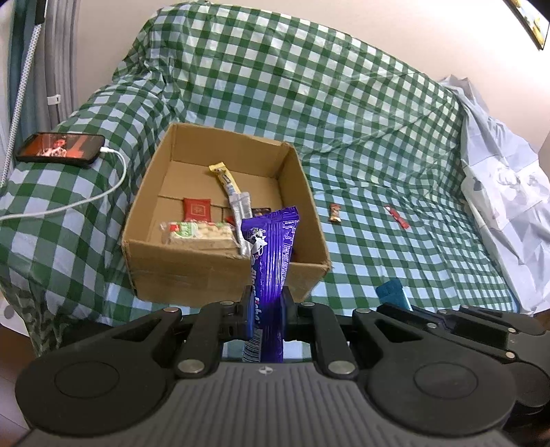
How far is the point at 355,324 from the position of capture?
8.9 centimetres

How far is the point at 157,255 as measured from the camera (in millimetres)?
287

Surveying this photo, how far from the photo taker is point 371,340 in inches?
2.82

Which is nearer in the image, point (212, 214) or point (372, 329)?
point (372, 329)

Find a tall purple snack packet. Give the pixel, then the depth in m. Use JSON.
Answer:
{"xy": [272, 248], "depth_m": 0.147}

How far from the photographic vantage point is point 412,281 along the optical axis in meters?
0.546

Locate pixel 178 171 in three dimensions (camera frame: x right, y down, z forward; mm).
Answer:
(-199, -130, 537)

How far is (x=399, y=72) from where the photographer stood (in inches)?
26.65

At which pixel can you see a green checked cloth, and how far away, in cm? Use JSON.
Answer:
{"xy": [309, 103], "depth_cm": 70.7}

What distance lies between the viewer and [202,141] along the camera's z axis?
53.5 cm

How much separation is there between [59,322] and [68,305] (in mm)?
43

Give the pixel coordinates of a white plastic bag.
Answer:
(498, 193)

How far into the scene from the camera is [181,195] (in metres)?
0.491

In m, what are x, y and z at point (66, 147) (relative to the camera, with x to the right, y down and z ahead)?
(-0.313, -0.127, 0.290)

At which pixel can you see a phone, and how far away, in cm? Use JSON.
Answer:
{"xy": [60, 150], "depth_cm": 28.2}

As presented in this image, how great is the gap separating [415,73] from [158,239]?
967mm

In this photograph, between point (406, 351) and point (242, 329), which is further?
point (242, 329)

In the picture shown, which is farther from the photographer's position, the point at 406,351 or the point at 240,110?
the point at 240,110

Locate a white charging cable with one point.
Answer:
[103, 194]

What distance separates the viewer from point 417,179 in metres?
0.863

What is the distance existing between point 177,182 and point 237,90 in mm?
358

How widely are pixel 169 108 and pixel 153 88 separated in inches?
3.04

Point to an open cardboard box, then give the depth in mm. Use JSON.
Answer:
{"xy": [193, 275], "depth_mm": 317}
